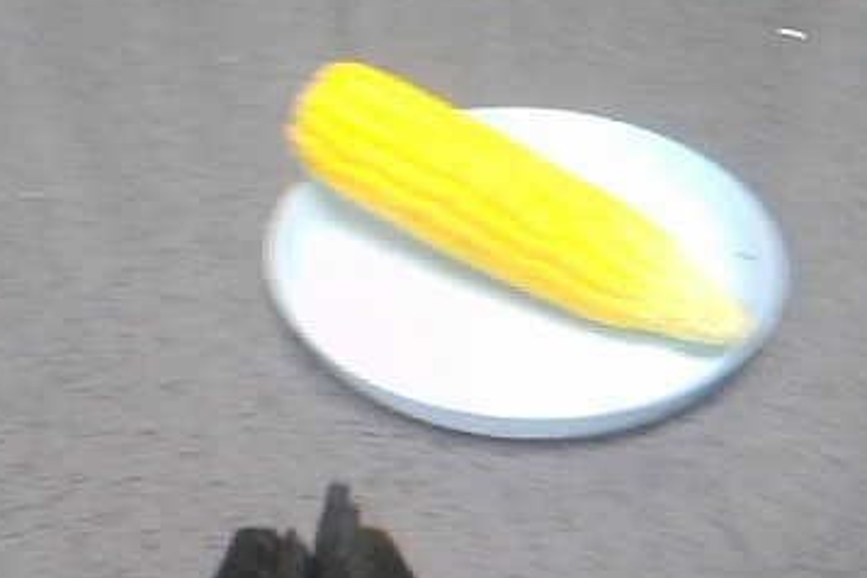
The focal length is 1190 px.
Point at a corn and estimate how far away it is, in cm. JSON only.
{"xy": [421, 163], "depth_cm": 43.1}
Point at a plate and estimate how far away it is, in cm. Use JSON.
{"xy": [438, 341], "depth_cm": 42.6}
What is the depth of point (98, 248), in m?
0.491
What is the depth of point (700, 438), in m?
0.390
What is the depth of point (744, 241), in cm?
44.5
